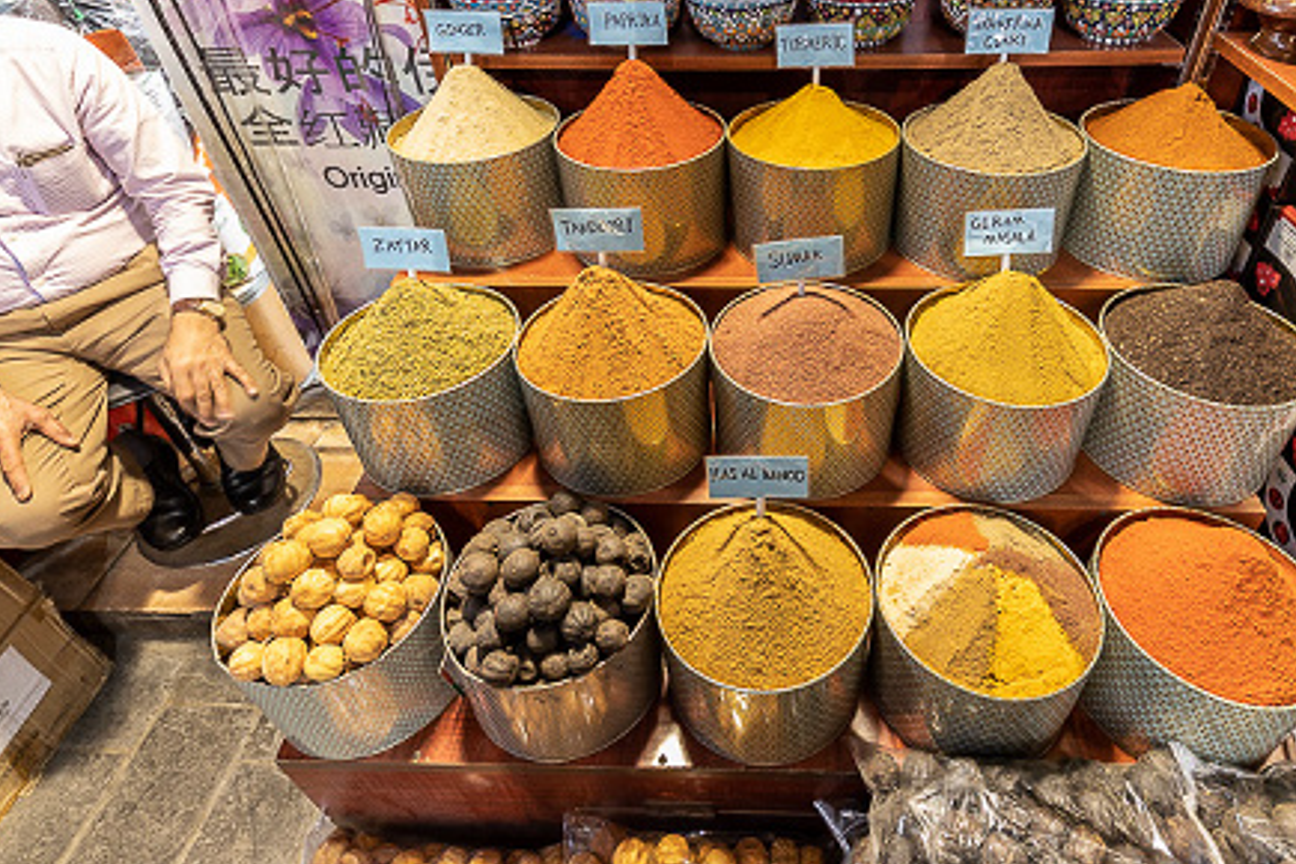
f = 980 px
**Measure how far the beige trousers @ 78,400 and the pile of ground spice @ 1220,612 are from each other.**
My estimate is 1.520 m.

**Measure how far pixel 1011,329 and the shirt sleeve @ 150,171 are from each other.**
My estimate is 1.237 m.

**Measure how far pixel 227,147 and the round metal container @ 767,707 are from each other.**
My estimate is 1.511 m.

